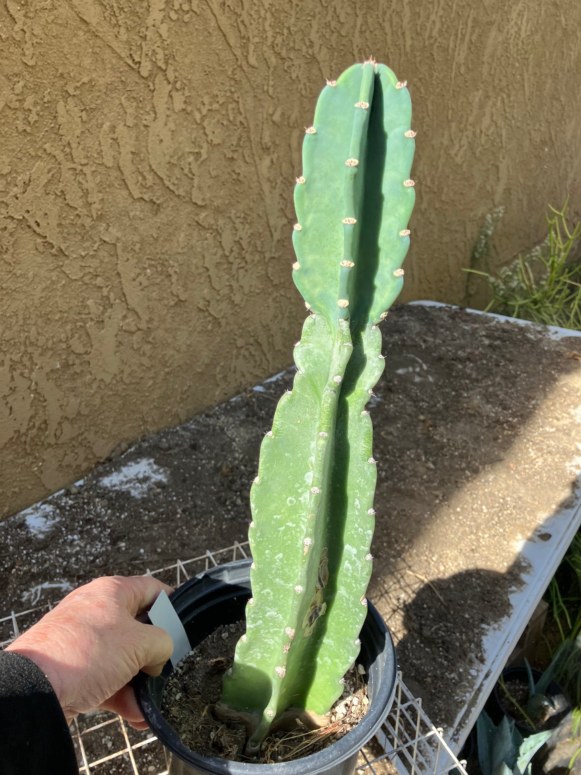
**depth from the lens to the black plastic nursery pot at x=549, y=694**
4.3 feet

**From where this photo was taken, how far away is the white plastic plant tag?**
2.7 feet

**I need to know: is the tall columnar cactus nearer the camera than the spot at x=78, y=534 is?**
yes

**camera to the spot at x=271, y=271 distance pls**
5.6 feet

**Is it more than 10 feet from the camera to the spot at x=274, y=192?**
no

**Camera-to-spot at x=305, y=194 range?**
2.4 feet

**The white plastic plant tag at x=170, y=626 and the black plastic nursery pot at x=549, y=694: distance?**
2.5 feet

